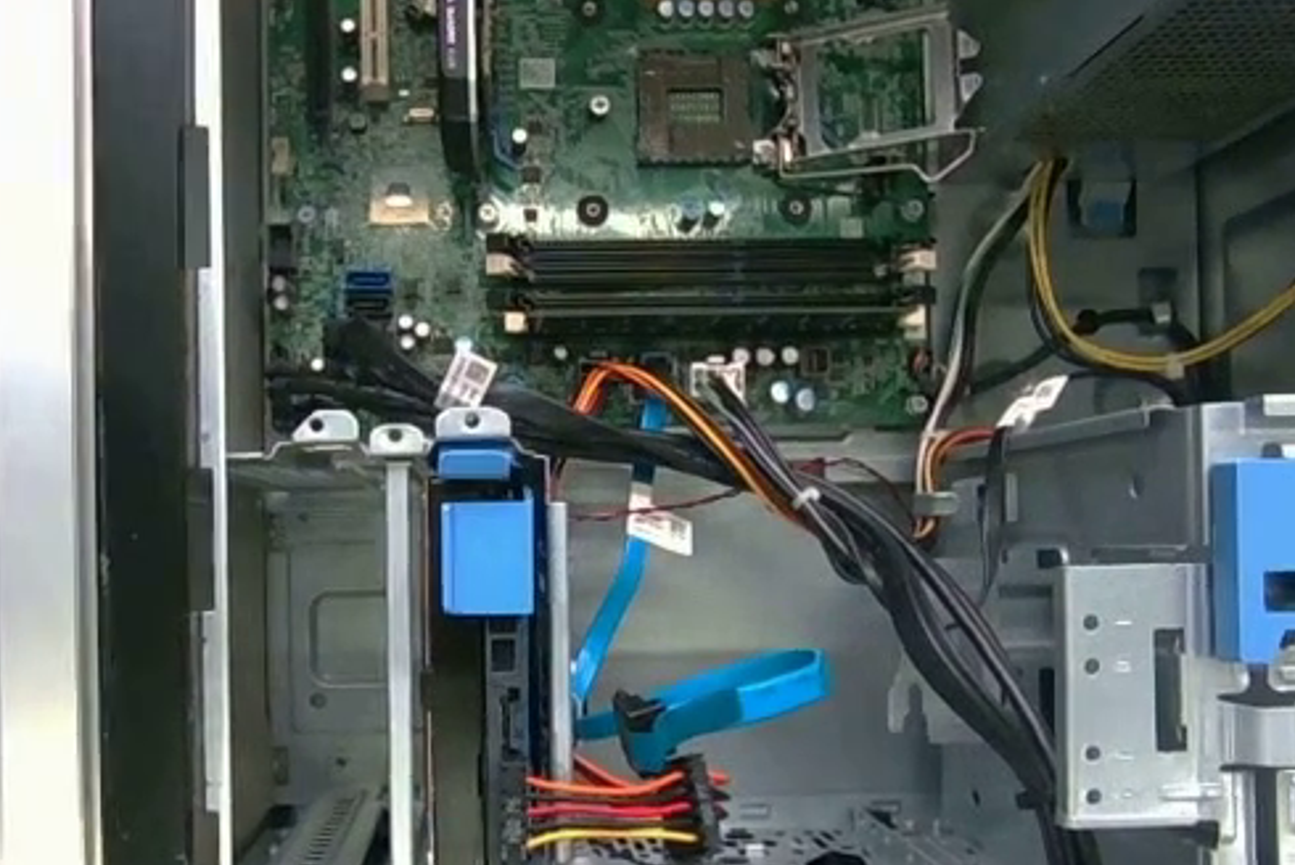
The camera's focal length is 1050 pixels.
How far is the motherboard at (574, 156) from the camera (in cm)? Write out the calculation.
Actual size ~ 24.2 cm
Endpoints: (271, 154), (945, 159)
Size in the image = sqrt((945 - 271)**2 + (159 - 154)**2) = 674 px
Depth = focal length * actual size / size in the image = 1050 * 24.2 / 674 = 37.7 cm
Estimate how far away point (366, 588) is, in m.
0.398
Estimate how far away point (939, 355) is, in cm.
38.9
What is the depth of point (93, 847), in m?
0.404
